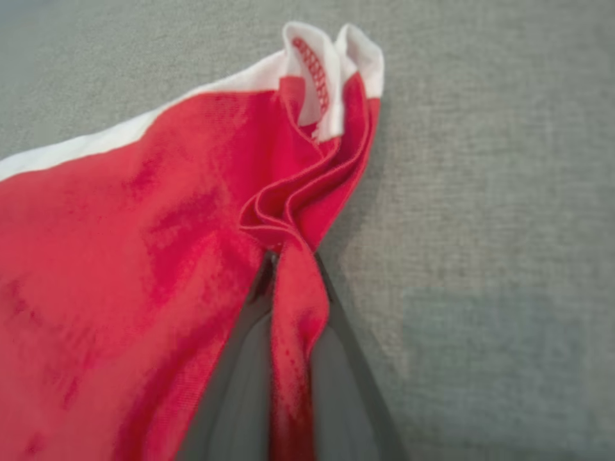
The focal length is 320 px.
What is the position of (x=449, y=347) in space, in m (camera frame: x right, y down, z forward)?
(0.041, 0.034, 0.094)

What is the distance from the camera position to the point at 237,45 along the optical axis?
14.6cm

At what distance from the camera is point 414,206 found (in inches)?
4.19

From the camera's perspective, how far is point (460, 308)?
9.6 cm

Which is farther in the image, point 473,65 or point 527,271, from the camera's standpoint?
point 473,65

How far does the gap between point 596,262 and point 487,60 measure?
0.249 feet

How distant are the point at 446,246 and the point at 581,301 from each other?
0.123 ft

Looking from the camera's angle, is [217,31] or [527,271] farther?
[217,31]

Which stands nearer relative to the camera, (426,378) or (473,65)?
(426,378)

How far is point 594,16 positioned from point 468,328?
0.397 feet

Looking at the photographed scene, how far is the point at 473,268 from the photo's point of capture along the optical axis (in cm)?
9.8

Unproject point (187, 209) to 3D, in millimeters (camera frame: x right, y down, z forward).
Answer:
(-42, -7, 107)

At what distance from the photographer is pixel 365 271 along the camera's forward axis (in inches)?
4.08

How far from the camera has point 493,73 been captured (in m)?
0.115

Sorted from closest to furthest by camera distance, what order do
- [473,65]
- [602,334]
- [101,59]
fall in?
1. [602,334]
2. [473,65]
3. [101,59]

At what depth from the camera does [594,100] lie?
0.346ft

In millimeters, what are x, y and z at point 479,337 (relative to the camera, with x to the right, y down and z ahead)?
(49, 30, 93)

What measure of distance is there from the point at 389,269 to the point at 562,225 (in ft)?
0.168

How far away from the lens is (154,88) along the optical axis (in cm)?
14.9

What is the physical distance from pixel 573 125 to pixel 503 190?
3.2 cm

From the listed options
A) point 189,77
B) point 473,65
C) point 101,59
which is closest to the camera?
point 473,65

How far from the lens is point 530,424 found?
86mm

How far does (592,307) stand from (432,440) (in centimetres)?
5.7
